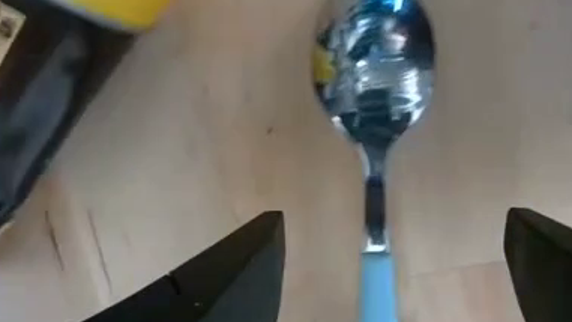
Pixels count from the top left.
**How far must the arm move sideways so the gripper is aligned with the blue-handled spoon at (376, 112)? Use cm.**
0.7 centimetres left

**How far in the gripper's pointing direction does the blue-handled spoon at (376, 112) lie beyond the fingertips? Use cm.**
around 1.1 centimetres

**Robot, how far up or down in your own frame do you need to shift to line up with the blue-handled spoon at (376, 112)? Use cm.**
2.6 centimetres up

